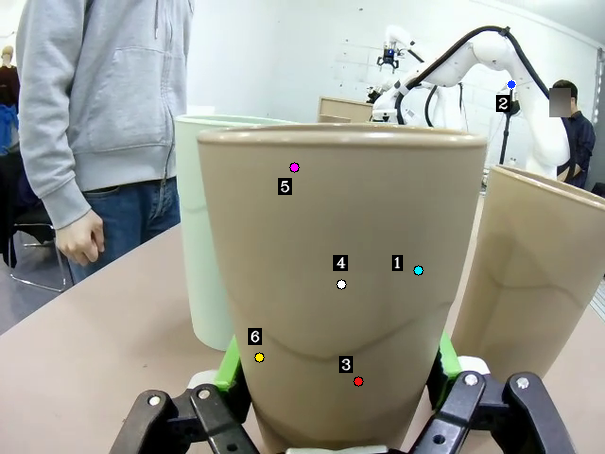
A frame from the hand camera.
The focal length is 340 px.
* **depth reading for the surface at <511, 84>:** 189 cm.
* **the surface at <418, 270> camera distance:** 7 cm.
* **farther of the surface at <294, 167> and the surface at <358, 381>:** The surface at <358, 381>.
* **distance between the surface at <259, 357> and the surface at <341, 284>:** 4 cm.
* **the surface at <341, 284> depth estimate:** 7 cm.
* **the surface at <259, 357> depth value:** 9 cm.
